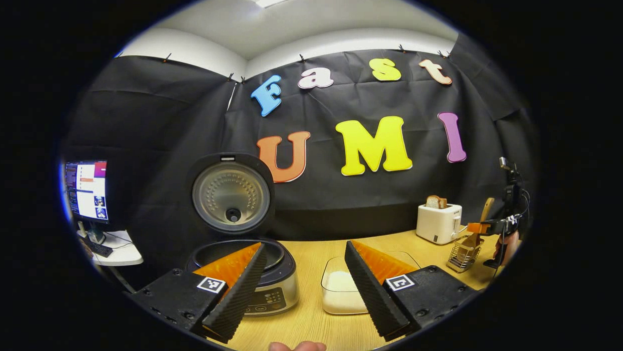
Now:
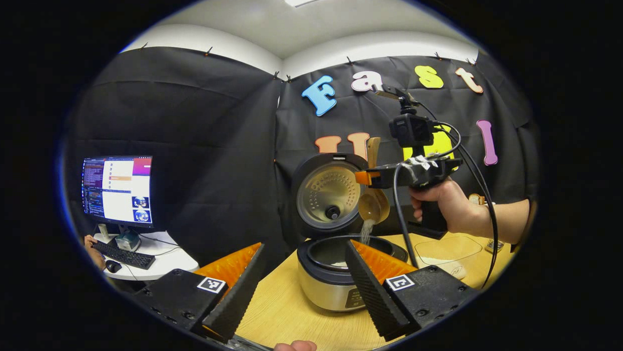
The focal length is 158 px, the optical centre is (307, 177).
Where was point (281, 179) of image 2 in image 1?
hidden
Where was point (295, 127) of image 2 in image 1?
[240, 128]
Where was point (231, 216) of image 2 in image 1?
[178, 217]
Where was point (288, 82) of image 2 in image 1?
[242, 84]
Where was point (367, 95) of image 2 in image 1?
[312, 92]
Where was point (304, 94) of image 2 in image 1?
[253, 94]
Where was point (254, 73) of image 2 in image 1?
[206, 77]
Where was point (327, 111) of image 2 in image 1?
[271, 111]
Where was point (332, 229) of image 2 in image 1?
[237, 231]
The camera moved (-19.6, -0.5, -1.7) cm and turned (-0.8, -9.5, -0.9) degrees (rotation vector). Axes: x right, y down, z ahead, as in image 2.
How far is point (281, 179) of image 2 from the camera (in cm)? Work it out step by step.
Same point in image 1: hidden, so can't triangulate
Depth by eye ≈ 98.3 cm
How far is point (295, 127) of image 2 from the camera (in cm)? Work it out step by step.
Same point in image 1: (240, 128)
Lens distortion: too large to triangulate
Depth by eye ≈ 100.9 cm
